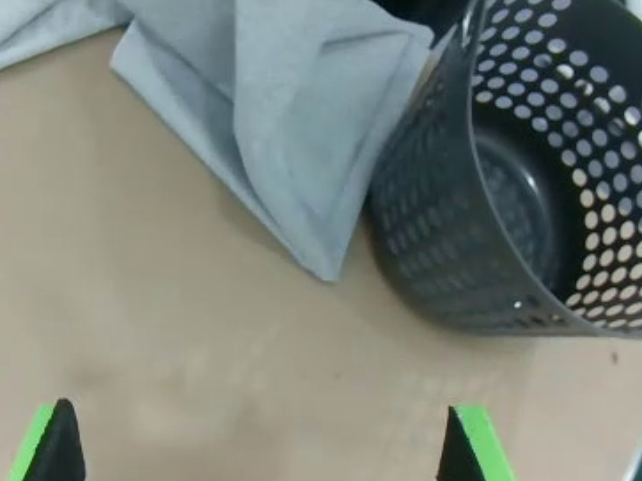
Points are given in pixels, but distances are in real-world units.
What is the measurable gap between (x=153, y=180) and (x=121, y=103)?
6.9 cm

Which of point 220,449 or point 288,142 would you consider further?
point 288,142

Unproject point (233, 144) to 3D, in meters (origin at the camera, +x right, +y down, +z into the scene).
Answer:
(-0.068, -0.075, 0.493)

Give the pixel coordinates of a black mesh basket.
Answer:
[568,205]

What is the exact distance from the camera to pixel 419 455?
47.6cm

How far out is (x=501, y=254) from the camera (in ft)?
1.10

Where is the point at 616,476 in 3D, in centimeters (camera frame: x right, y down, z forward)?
(27.8, 21.7, 52.7)

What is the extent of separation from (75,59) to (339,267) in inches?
10.57

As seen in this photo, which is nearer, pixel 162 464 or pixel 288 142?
pixel 162 464

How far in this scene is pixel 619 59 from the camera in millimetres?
433

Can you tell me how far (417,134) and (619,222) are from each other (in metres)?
0.22

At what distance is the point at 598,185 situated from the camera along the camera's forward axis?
51.5 centimetres

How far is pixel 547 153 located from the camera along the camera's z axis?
540 millimetres

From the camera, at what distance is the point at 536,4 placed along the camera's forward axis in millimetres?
403

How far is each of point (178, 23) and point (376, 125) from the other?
0.18 metres

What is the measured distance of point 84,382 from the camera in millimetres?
417

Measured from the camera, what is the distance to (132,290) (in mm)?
443
